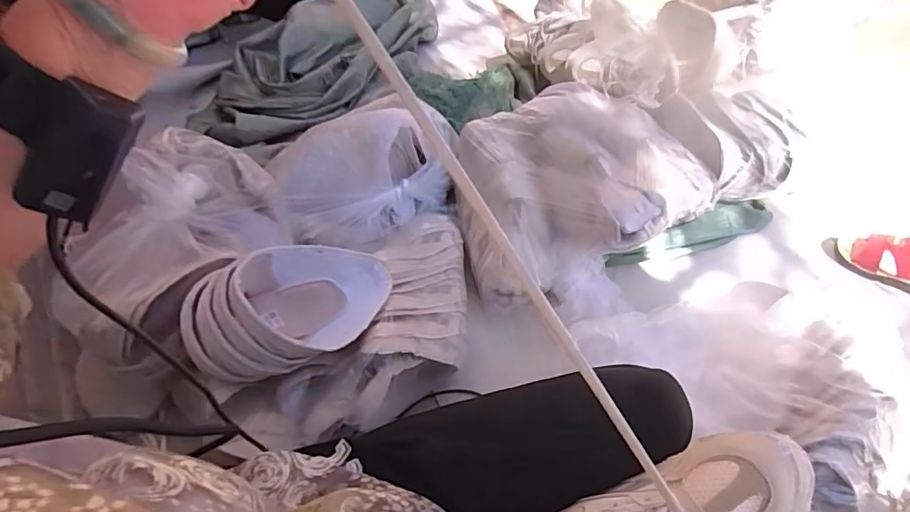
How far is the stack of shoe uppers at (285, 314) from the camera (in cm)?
69.6
